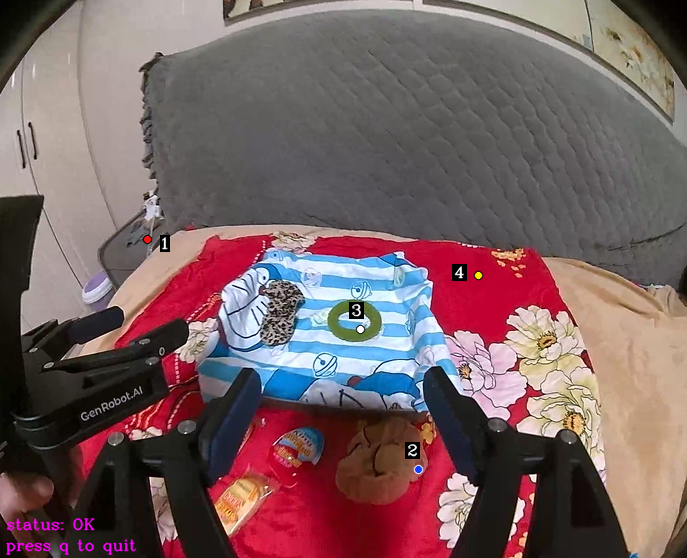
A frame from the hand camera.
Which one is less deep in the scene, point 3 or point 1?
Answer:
point 3
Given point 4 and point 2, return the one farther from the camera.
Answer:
point 4
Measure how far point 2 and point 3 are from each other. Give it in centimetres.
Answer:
22.5 centimeters
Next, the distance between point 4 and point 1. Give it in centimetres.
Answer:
103.8 centimeters
